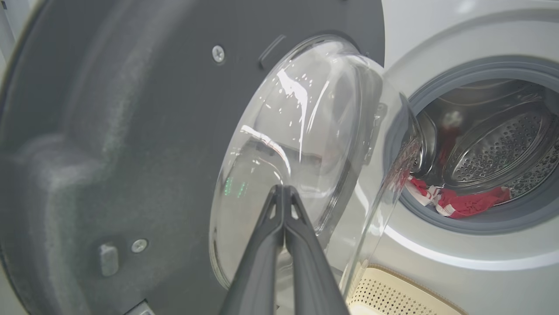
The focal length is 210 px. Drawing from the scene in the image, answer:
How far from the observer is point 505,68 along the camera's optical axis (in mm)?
296

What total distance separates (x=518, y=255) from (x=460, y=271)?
10.2 centimetres

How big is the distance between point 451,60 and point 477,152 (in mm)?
449

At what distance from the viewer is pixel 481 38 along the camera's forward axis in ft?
0.951

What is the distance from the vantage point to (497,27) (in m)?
0.276

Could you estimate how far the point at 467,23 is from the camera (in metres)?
0.283

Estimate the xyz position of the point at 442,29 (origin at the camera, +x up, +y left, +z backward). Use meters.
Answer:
(0.195, -0.231, -0.294)

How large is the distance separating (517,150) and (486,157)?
0.070 meters

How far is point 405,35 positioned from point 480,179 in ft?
1.847

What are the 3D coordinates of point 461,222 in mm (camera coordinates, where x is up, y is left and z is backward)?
(-112, -356, -410)

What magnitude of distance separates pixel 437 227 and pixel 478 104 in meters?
0.380

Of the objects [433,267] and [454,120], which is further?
[454,120]

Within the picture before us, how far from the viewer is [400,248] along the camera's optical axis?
1.521ft

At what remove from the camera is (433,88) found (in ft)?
1.119

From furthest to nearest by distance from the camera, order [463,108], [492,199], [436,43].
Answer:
[463,108], [492,199], [436,43]

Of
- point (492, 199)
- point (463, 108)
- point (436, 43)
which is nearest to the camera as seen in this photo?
point (436, 43)

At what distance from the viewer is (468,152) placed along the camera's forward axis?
0.619 meters

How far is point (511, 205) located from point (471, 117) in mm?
300

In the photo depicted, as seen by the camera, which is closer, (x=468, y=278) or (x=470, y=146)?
(x=468, y=278)

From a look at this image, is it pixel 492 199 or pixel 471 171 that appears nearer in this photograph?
pixel 492 199

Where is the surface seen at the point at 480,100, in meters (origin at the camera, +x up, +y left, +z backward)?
(0.173, -0.528, -0.544)

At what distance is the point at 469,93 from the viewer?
0.542m

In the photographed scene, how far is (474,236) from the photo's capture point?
40.2 cm
